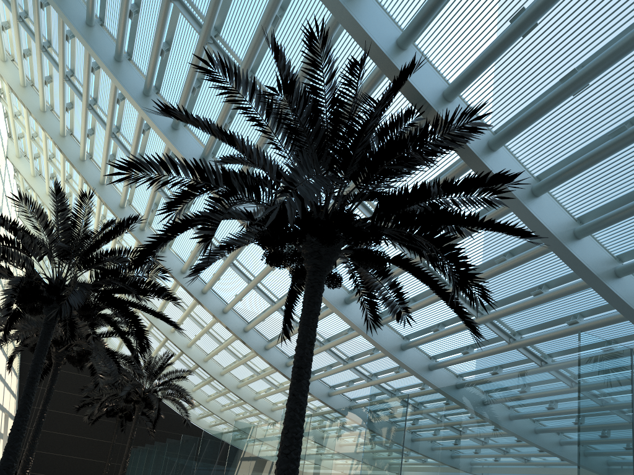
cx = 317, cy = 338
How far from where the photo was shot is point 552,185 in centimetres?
775

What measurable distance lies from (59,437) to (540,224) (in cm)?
3163

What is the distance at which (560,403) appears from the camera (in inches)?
170

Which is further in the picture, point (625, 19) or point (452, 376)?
point (625, 19)

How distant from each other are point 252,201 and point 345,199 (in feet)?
6.85

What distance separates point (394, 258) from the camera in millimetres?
7286

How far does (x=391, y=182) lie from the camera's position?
260 inches

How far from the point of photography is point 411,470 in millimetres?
5941

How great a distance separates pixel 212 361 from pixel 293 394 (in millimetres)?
18335

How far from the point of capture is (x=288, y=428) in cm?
623

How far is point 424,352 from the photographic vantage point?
46.6 feet

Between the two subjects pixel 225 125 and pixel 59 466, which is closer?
pixel 225 125

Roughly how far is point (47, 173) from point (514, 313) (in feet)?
61.5

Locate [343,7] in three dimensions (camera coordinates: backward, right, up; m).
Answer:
(-7.27, 0.35, 4.46)

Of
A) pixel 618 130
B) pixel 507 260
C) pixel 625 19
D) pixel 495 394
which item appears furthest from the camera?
pixel 625 19

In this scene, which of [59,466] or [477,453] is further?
[59,466]

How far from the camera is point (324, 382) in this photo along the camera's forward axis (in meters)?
19.6

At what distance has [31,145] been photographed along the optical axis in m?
20.4

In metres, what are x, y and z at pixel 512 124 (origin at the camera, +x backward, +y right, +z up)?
(-7.41, 2.69, 2.94)

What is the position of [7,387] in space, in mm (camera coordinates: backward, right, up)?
(-26232, -15029, -2415)

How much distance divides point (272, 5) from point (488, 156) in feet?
13.4

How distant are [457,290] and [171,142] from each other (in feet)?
30.1

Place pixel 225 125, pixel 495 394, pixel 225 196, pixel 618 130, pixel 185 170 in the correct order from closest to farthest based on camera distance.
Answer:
pixel 495 394
pixel 225 196
pixel 185 170
pixel 618 130
pixel 225 125
